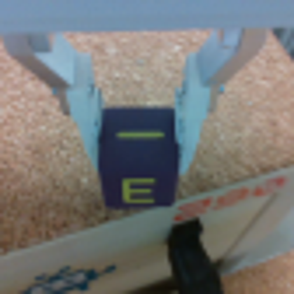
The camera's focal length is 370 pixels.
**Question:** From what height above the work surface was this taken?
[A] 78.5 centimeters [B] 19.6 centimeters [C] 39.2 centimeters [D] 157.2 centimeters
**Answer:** B

